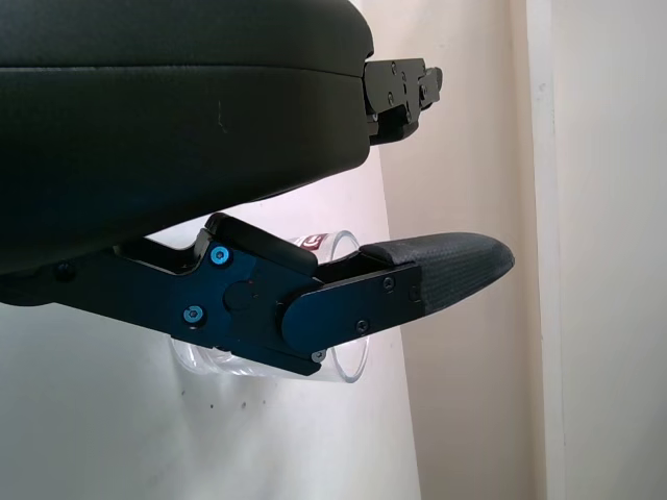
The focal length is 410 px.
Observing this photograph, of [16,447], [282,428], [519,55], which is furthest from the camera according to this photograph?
[519,55]

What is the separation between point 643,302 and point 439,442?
0.397 metres

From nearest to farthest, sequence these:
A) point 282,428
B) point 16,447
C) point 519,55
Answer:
point 16,447
point 282,428
point 519,55

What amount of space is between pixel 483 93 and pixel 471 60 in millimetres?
43

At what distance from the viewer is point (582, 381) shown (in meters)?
0.636

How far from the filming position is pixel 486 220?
583mm

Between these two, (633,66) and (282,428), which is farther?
(633,66)

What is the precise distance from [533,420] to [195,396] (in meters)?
0.675

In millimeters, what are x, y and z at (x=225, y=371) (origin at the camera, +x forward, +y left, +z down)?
(198, 52, 60)

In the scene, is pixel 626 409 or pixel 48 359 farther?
pixel 626 409

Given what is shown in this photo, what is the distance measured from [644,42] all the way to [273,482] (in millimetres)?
631

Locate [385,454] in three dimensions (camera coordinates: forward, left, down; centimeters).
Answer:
(48.8, -6.3, 24.8)

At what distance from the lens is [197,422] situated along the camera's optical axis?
19.7cm

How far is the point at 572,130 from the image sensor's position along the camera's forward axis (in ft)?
1.748

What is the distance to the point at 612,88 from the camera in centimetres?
51.7

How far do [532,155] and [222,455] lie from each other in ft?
1.504

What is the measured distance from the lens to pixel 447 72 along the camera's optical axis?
1.756 ft

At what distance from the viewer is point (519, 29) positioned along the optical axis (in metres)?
0.473

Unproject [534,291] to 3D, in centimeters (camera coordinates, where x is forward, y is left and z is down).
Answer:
(56.5, -28.0, 6.0)

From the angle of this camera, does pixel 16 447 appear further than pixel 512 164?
No

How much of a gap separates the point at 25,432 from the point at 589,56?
640mm

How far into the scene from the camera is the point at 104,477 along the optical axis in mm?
152

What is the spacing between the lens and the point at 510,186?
56.3cm
